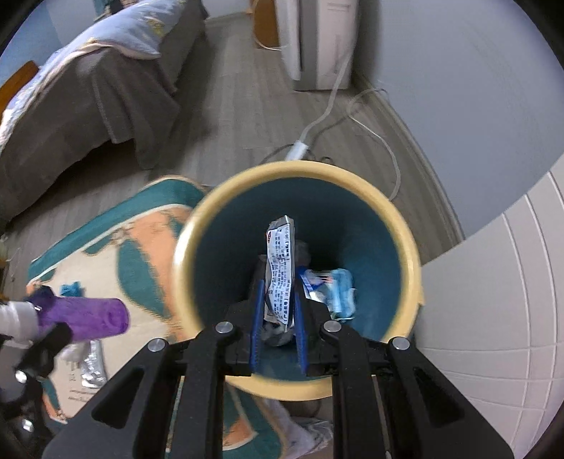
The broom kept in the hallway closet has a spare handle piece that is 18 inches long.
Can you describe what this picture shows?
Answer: A black gripper holds a silvery printed wrapper above a round bin that has a few items in it, with a patterned rug and a grey wood-look floor around it.
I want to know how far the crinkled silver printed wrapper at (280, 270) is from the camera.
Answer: 11.0 cm
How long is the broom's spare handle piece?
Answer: The spare handle piece is 18 inches long.
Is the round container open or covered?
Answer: Open at the top
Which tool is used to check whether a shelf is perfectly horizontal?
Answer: A spirit level
